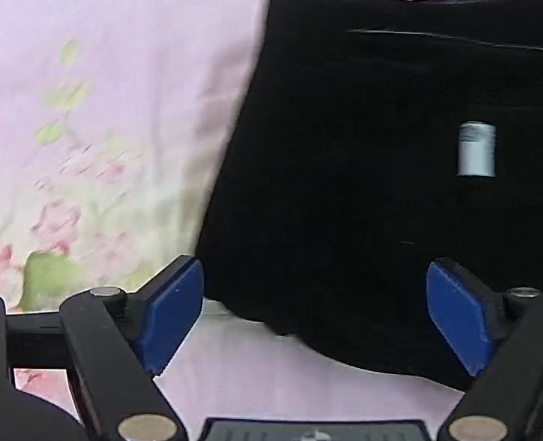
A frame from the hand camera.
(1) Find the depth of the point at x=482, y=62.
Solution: 28.5 cm
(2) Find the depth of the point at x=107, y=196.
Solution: 32.6 cm
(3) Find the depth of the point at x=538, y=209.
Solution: 26.5 cm
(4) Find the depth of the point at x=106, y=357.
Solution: 8.2 cm
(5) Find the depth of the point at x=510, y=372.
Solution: 7.4 cm
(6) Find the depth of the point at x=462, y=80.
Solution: 28.2 cm
